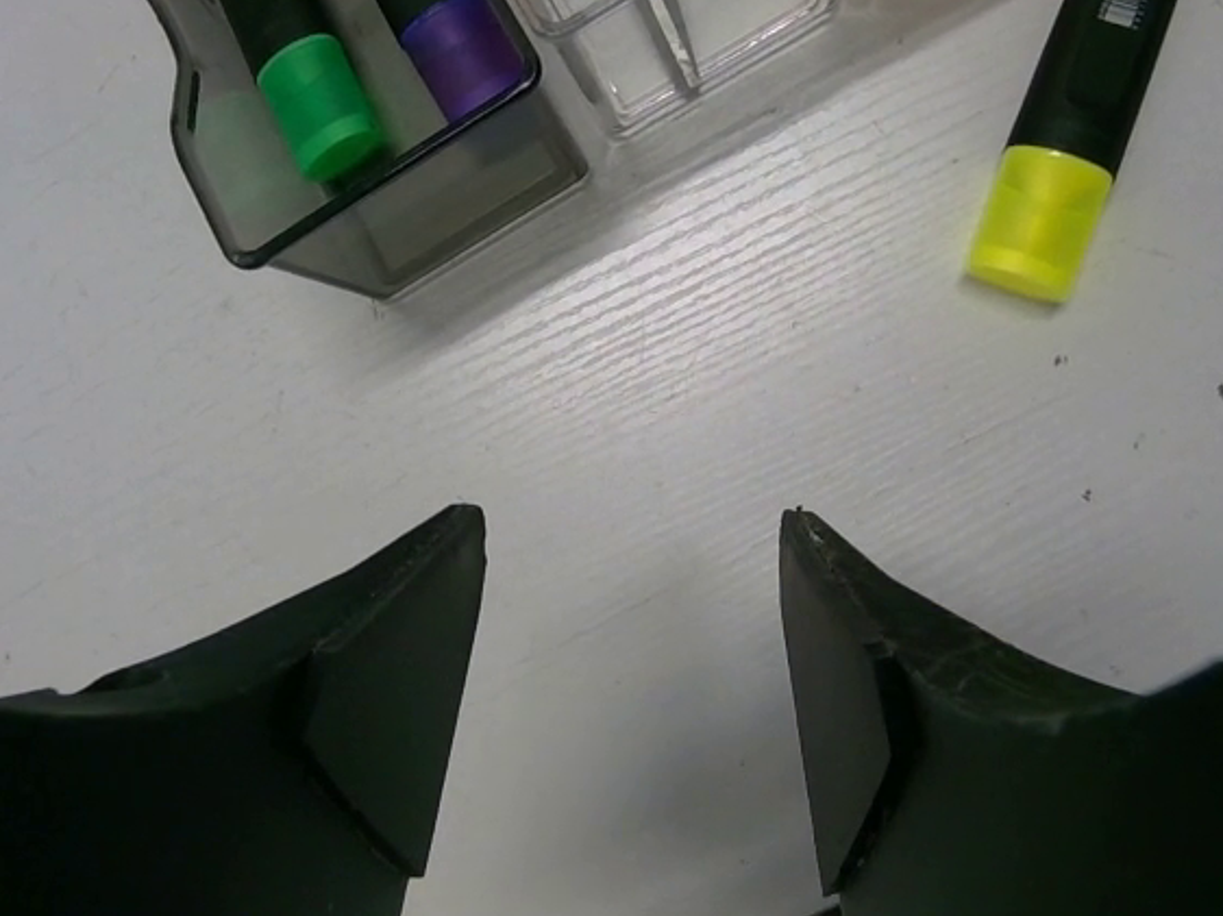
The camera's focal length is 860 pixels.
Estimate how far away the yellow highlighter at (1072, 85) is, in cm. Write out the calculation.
Actual size: about 2.7 cm
Edge pixels: (1036, 72), (1139, 111)
Size in the image = sqrt((1139 - 1036)^2 + (111 - 72)^2) = 110 px
Distance from the camera = focal length * actual size / size in the image = 860 * 2.7 / 110 = 21.1 cm
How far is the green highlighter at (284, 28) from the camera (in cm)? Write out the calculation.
Actual size: about 2.5 cm
Edge pixels: (242, 50), (322, 10)
Size in the image = sqrt((322 - 242)^2 + (50 - 10)^2) = 89 px
Distance from the camera = focal length * actual size / size in the image = 860 * 2.5 / 89 = 24.2 cm
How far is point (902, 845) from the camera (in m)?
0.074
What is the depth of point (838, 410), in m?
0.226
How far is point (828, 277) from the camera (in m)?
0.228
